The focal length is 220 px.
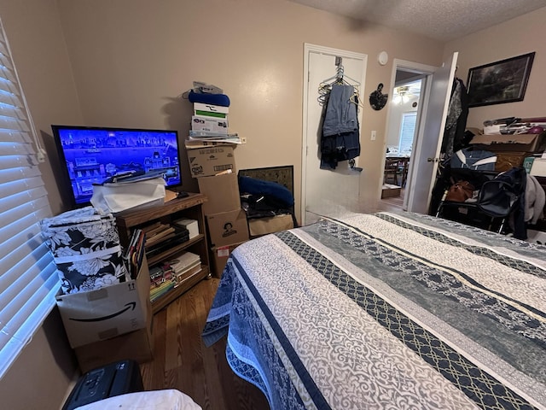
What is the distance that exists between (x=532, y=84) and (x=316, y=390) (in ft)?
12.4

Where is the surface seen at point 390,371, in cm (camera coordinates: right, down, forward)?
(25, 35, 47)

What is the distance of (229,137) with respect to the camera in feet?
6.15

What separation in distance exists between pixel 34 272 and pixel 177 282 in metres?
0.83

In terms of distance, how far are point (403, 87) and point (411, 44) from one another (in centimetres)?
315

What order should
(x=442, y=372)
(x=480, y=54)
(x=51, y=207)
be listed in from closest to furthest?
(x=442, y=372)
(x=51, y=207)
(x=480, y=54)

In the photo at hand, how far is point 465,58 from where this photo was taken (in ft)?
9.48

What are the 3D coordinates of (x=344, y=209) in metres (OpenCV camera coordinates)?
(0.95, 0.06, 2.92)

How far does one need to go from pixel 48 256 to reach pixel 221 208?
1.09m

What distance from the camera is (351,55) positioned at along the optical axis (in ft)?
8.23

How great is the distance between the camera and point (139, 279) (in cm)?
112

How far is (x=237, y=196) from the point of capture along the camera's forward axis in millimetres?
1950

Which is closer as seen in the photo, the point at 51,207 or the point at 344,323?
the point at 344,323

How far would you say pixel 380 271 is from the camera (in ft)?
2.74

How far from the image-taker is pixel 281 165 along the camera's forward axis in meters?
2.50

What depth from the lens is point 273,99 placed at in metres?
2.29

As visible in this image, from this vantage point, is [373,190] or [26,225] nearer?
[26,225]

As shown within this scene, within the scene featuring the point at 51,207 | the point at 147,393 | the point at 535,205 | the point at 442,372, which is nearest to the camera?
the point at 442,372

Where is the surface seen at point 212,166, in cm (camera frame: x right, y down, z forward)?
(-50, -31, 181)

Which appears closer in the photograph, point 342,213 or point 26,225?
point 26,225

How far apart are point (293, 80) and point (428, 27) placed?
186cm

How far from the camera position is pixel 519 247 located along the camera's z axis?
98 centimetres

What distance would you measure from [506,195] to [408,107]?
16.2 feet
